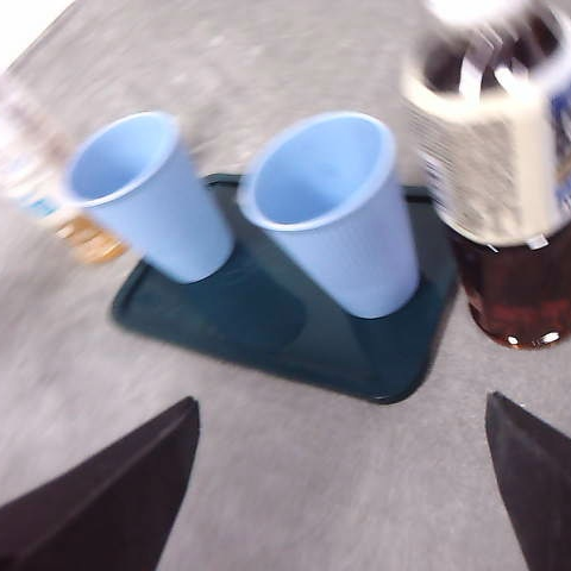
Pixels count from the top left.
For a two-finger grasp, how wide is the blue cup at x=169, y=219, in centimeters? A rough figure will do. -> 7 centimeters
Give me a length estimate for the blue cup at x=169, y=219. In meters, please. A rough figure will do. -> 0.12 meters
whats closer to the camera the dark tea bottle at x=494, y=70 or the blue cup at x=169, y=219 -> the dark tea bottle
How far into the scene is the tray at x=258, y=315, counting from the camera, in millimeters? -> 376 millimeters
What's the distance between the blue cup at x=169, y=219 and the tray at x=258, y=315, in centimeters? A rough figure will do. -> 9 centimeters
